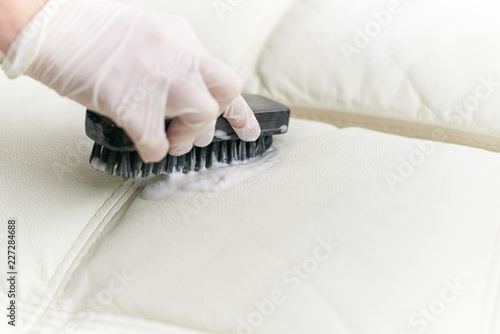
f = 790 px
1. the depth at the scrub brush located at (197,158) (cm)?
57.4 cm
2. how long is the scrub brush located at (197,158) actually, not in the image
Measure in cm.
14.0 cm
